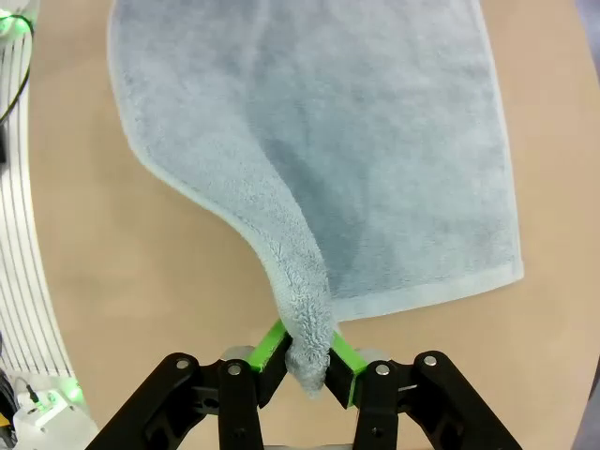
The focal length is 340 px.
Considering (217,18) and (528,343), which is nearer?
(217,18)

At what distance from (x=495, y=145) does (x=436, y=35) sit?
0.345ft

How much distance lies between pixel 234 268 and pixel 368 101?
6.58 inches

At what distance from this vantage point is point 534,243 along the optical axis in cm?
25.4

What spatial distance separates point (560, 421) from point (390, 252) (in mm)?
331

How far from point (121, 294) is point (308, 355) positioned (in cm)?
22.3

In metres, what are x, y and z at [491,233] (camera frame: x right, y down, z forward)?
(0.159, 0.002, 0.254)

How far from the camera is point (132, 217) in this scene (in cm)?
26.2

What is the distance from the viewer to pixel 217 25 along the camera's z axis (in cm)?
23.3

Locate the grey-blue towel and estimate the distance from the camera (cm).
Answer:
(309, 338), 12.0 cm

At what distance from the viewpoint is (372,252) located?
25.8cm

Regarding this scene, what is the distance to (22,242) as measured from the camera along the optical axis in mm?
413

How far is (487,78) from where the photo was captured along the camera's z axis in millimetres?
238

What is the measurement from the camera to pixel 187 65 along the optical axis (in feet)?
0.760

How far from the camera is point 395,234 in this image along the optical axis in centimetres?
25.6

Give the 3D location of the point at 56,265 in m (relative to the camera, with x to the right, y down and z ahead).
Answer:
(-0.240, 0.033, 0.271)

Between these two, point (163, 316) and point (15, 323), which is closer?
point (163, 316)

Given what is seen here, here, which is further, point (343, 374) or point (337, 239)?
point (337, 239)
